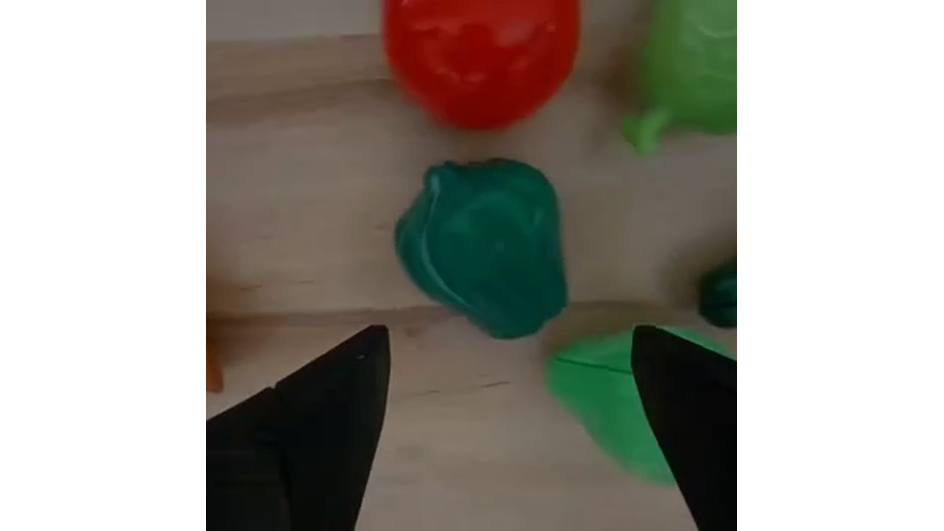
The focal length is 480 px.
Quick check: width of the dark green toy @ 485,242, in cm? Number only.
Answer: 4.7
